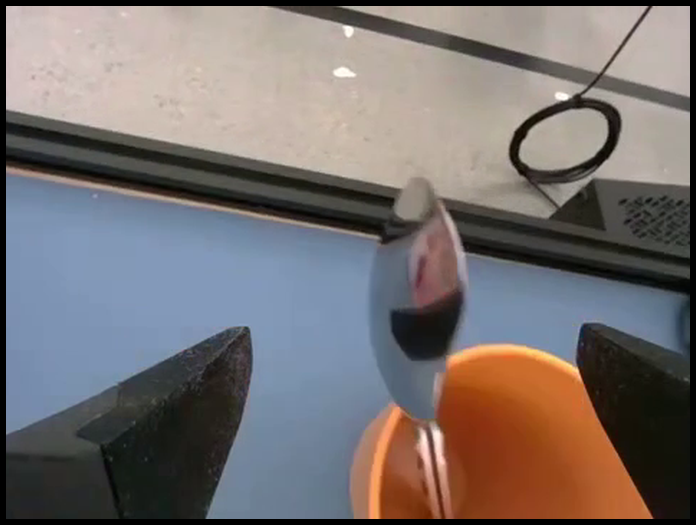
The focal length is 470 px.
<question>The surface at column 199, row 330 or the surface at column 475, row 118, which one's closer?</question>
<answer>surface at column 199, row 330</answer>
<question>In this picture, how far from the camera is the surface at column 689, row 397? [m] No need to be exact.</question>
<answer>0.07</answer>
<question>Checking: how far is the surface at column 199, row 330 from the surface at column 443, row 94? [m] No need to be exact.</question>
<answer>1.07</answer>
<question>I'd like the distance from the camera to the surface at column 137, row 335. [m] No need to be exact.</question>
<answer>0.20</answer>
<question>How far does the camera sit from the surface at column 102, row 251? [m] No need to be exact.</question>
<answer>0.21</answer>
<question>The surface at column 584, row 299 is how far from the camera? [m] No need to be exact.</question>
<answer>0.24</answer>
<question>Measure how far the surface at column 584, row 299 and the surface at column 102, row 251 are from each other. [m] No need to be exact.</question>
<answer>0.24</answer>
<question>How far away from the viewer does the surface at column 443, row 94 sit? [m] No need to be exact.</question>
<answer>1.13</answer>
